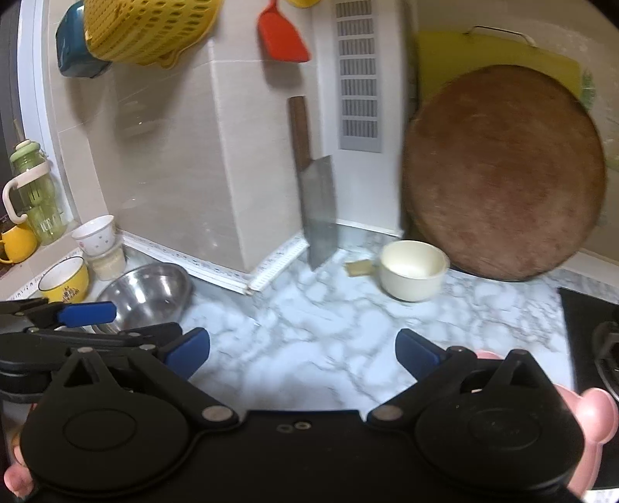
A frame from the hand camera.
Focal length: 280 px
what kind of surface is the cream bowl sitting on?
a white and grey marbled countertop
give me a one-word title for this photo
kitchen
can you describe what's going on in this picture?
a black gripper with blue pads reaches over a counter with a cream bowl, a metal bowl and some cups on it. a big round wooden board and a cleaver lean against the wall at the back. a yellow basket and a red utensil hang above.
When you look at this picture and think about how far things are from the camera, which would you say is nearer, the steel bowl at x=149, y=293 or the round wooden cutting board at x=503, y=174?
The round wooden cutting board is closer.
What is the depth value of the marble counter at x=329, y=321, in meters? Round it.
Depth: 0.41 m.
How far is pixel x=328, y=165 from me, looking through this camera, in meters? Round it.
I'd estimate 0.47 m.
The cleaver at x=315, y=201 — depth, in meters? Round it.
The depth is 0.47 m.
